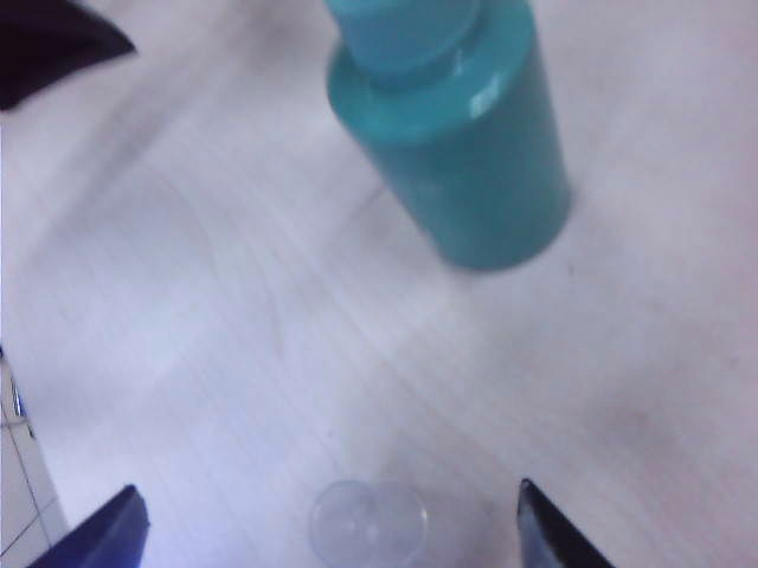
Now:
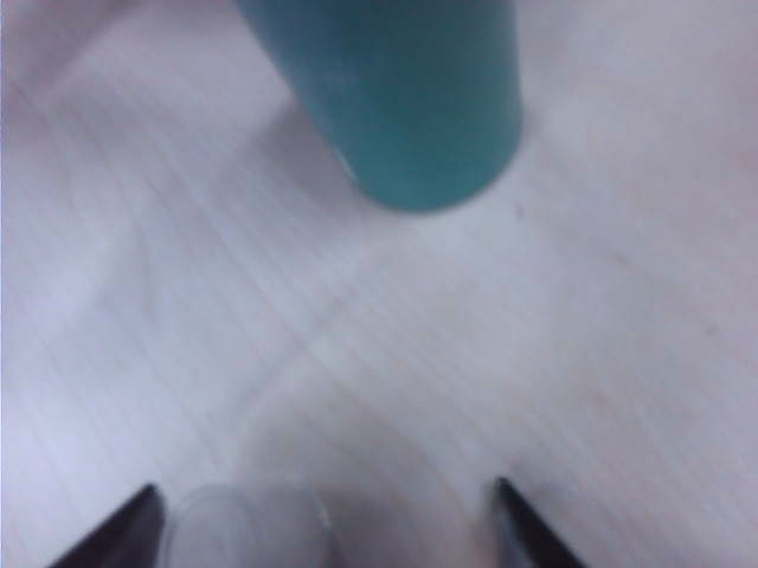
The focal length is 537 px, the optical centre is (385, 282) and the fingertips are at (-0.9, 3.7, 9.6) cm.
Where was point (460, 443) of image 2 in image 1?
[527, 452]
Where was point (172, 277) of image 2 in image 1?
[292, 320]
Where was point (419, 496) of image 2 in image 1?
[497, 495]
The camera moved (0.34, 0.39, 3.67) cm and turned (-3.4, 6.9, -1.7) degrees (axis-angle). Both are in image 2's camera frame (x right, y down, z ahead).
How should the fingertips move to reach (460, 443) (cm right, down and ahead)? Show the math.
Same point in image 1: (527, 452)
Lens distortion: small
Without the rotation = (527, 452) rotated by (3.4, -6.9, 1.7) degrees = (453, 417)
Disparity in y = 417 − 443 = -26 px
Pixels from centre = 417 − 282 = 135 px
Depth = (focal length × move down − pixels from centre × move ahead) ÷ disparity = (537 × 0.39 − 135 × 3.67) ÷ (-26) = (209.43 − 495.45) ÷ (-26) = -286.02 ÷ (-26) = 11.0 cm
Right of the camera = (x − centre x) × depth ÷ focal length = (460 − 385) × 11.0 ÷ 537 = 1.5 cm
Down from the camera = (y − centre y) × depth ÷ focal length = (443 − 282) × 11.0 ÷ 537 = 3.3 cm
From the fingertips = (right, down, depth) − fingertips = (1.5, 3.3, 11.0) − (-0.9, 3.7, 9.6) = (2.4, -0.4, 1.4) cm
Would closing now pinch that exact spot? maybe
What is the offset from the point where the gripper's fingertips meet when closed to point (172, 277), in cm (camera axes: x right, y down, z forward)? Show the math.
Same point in image 1: (292, 320)
Lens distortion: small
Without the rotation = (292, 320) rotated by (3.4, -6.9, 1.7) degrees = (223, 285)
Disparity in x = 223 − 172 = 51 px
Pixels from centre = 223 − 385 = -162 px
Depth = (focal length × move right − pixels from centre × move ahead) ÷ disparity = (537 × 0.34 − (-162) × 3.67) ÷ 51 = (182.58 − (-594.54)) ÷ 51 = 777.12 ÷ 51 = 15.2 cm
Right of the camera = (x − centre x) × depth ÷ focal length = (172 − 385) × 15.2 ÷ 537 = -6.0 cm
Down from the camera = (y − centre y) × depth ÷ focal length = (277 − 282) × 15.2 ÷ 537 = -0.1 cm
From the fingertips = (right, down, depth) − fingertips = (-6.0, -0.1, 15.2) − (-0.9, 3.7, 9.6) = (-5.1, -3.8, 5.6) cm
Would closing now pinch that exact spot? no
